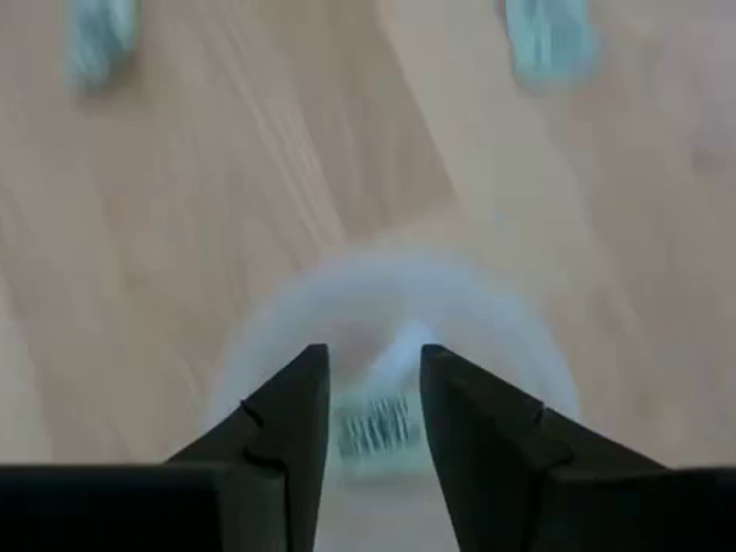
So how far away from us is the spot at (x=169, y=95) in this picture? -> approx. 0.223 m
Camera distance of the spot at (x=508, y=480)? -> approx. 0.068 m
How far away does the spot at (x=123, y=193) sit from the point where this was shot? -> approx. 0.214 m
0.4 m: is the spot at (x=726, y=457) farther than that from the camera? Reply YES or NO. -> NO
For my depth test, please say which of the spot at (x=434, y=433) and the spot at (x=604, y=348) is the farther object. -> the spot at (x=604, y=348)
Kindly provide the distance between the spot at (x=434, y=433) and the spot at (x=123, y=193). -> approx. 0.182 m
